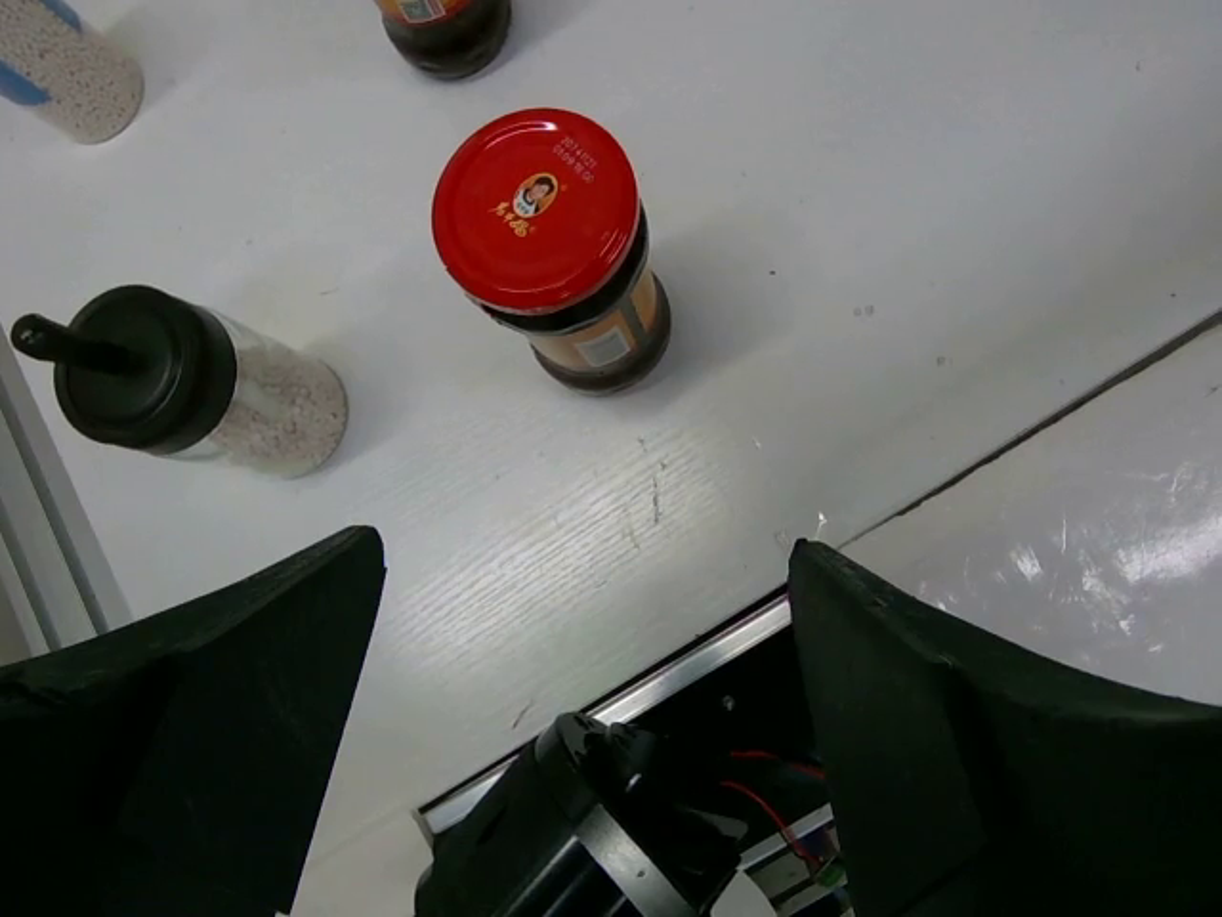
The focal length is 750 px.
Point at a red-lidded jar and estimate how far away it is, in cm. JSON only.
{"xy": [541, 230], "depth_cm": 23.0}
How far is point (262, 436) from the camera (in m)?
0.322
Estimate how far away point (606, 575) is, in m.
0.347
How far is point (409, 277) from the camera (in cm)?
38.1
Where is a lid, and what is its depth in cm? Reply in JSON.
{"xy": [159, 390], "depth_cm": 27.2}
